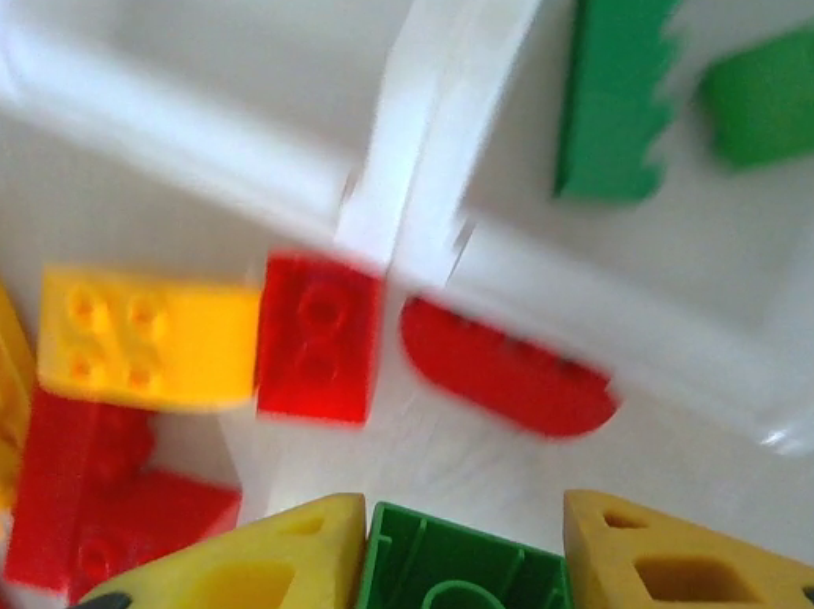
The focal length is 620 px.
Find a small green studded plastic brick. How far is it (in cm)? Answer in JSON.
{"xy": [780, 98], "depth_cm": 15.9}
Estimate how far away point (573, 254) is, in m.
0.19
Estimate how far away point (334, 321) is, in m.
0.18
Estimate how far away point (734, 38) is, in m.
0.18
